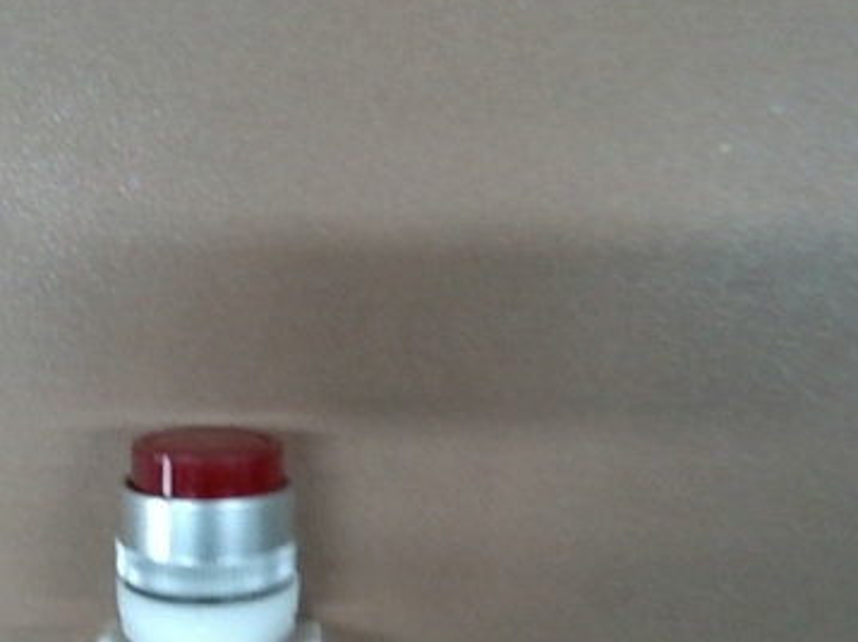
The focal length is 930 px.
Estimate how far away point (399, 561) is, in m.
0.160
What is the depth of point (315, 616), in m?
0.163
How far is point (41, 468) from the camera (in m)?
0.156
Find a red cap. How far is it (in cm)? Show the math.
Position in the image: (176, 461)
Endpoints: (133, 463), (281, 463)
Size in pixels = 281 − 133 = 148 px
Real size ≈ 2.2 cm
Distance from the camera = focal length × real size ÷ size in pixels = 930 × 2.2 ÷ 148 = 13.8 cm
